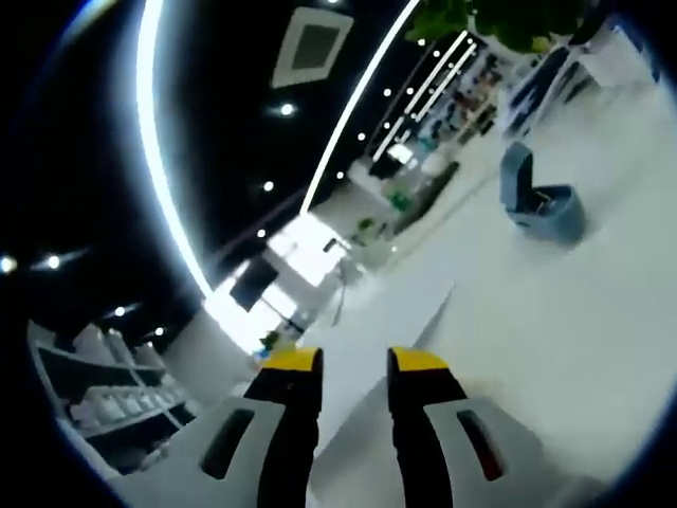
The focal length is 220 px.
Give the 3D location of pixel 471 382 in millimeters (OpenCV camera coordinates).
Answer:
(61, 70, 88)

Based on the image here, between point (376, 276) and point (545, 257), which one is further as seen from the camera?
point (376, 276)

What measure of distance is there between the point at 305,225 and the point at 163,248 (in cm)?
340.4

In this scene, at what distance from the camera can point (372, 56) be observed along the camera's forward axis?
2754 mm

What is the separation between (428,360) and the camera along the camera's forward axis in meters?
0.088

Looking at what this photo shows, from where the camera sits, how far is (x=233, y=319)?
3746mm

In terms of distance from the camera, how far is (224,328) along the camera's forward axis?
11.777 ft

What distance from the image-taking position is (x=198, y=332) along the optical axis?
10.941ft

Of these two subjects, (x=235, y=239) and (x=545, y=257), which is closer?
(x=545, y=257)

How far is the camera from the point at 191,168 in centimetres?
207.9

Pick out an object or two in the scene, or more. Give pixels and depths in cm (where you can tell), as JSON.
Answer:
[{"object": "white table", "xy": [571, 318]}, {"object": "blue hole punch", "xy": [541, 203], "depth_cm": 9.8}]

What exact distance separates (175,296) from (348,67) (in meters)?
4.906

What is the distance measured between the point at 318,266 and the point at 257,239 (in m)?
1.504

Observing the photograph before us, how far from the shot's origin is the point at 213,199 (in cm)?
281.5

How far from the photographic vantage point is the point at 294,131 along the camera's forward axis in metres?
3.223

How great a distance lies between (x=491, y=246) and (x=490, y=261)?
0.069 feet

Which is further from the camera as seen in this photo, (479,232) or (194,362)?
(194,362)

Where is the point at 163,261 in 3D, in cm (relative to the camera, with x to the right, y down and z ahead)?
(-288.6, 23.7, 253.1)
